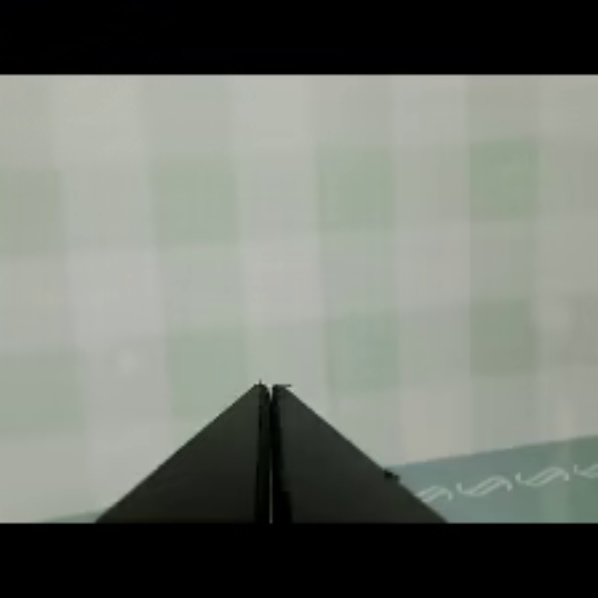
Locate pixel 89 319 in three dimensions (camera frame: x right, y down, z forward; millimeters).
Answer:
(-86, 4, 292)

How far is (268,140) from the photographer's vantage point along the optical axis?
296 mm

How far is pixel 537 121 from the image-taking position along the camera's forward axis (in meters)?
0.321

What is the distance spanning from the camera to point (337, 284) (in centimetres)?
31.3

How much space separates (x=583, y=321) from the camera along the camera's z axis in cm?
34.3

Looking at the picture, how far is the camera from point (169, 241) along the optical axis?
11.57 inches

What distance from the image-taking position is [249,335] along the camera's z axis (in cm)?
30.8

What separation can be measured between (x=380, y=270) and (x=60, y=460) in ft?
0.580

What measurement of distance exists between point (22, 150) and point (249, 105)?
0.101m

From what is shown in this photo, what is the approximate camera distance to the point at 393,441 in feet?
1.084

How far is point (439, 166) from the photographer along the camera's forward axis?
0.315 meters

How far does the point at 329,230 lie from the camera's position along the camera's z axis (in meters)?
0.308

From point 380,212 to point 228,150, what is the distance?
79 millimetres

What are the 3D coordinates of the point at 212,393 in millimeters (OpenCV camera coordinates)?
(-32, 40, 308)

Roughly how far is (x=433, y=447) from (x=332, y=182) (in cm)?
14.7

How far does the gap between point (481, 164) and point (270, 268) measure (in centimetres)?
11.8

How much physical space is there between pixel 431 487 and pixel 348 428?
0.190 ft

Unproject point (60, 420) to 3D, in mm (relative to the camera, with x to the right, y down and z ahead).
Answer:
(-100, 51, 295)
